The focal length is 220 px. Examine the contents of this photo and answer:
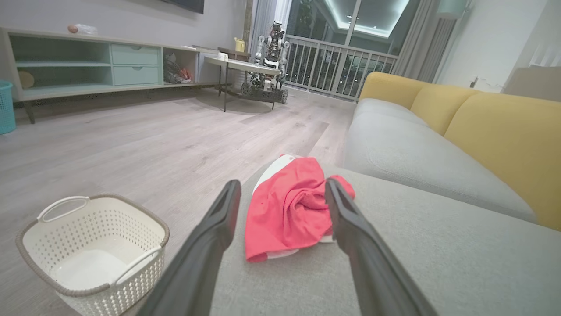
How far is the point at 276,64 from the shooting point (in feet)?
8.562

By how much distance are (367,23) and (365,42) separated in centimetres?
25.2

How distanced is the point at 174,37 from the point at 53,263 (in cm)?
219.6

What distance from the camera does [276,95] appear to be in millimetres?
2690

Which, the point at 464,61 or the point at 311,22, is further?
the point at 311,22

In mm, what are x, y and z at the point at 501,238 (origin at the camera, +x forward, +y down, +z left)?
(355, 152, -394)

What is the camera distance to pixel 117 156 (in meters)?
1.031

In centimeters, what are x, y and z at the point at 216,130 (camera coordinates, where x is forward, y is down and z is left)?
(156.8, -16.1, 45.8)

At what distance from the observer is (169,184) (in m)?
0.920

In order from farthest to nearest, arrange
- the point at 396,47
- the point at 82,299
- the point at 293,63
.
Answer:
the point at 293,63 > the point at 396,47 > the point at 82,299

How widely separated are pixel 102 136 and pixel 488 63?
2773 mm

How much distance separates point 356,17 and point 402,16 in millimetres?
605

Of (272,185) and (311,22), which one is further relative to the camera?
(311,22)

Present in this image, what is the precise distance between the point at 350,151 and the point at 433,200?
1.834 feet

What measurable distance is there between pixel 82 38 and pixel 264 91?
1.745 metres

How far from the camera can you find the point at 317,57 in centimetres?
338.2

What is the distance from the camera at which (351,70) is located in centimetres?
327.4

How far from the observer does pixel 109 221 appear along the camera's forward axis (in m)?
0.589

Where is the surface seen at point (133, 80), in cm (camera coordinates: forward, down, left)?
(160.3, -54.7, 111.3)

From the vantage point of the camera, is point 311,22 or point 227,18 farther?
point 311,22

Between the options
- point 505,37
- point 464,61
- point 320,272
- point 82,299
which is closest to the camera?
point 320,272

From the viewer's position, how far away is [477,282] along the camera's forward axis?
260mm

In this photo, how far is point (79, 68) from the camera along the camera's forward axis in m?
1.421
